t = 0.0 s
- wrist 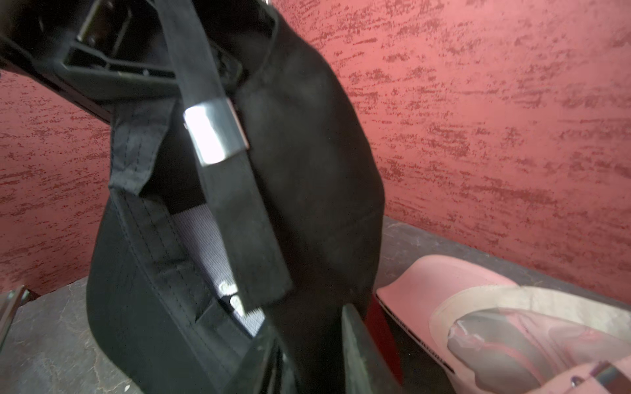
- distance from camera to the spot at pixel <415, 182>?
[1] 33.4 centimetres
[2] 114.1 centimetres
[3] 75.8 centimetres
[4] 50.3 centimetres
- [4]
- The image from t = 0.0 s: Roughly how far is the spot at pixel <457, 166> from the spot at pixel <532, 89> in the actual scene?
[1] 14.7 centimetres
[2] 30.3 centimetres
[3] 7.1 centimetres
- [1]
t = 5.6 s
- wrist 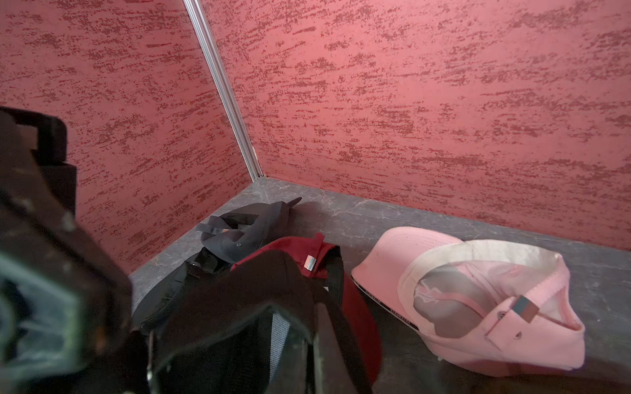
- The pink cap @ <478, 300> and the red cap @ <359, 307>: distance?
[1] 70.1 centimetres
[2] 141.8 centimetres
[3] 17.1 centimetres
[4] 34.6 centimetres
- [3]
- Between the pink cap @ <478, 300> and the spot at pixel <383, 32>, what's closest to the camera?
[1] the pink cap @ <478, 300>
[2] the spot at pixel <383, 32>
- [1]
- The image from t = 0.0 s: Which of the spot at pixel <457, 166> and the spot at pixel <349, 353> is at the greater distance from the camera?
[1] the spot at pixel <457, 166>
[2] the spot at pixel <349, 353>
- [1]
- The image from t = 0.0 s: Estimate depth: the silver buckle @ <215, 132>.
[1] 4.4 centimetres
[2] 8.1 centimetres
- [2]
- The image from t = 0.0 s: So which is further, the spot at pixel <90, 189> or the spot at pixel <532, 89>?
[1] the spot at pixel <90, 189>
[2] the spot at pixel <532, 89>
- [1]
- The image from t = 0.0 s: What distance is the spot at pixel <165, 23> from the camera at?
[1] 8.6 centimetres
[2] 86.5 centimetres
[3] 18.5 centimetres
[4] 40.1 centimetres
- [1]
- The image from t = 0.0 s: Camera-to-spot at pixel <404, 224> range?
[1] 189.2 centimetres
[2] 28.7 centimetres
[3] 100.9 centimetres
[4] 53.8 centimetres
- [4]
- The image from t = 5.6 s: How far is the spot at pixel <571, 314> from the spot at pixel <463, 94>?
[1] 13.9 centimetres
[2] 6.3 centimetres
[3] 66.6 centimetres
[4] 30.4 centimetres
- [4]
